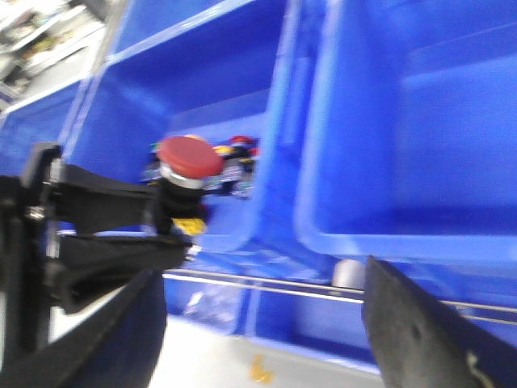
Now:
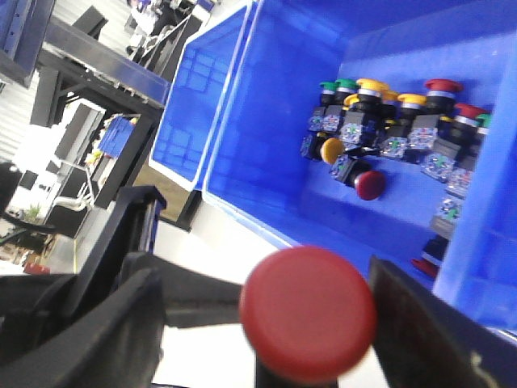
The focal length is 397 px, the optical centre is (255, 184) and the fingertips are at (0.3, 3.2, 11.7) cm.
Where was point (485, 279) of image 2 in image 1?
[272, 213]
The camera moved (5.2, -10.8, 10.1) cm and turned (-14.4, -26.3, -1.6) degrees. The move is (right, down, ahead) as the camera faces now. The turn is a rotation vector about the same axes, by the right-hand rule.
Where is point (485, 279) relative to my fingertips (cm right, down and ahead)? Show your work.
In image 1: (272, 213)
Lens distortion: small
With the camera's turn undone = (272, 213) rotated by (14.4, 26.3, 1.6) degrees = (476, 111)
Disparity in y = 111 - 279 = -168 px
Pixels from centre = 111 - 184 = -73 px
Depth = (focal length * move down - pixels from centre * move ahead) / disparity = (397 * (-10.8) - (-73) * 10.1) / (-168) = (-4287.6 - (-737.3)) / (-168) = -3550.3 / (-168) = 21.1 cm
Right of the camera ≈ 12.0 cm
Down from the camera ≈ 5.0 cm
Offset = (right, down, depth) - fingertips = (12.0, 5.0, 21.1) - (0.3, 3.2, 11.7) = (11.7, 1.8, 9.4) cm
Between the fingers? no
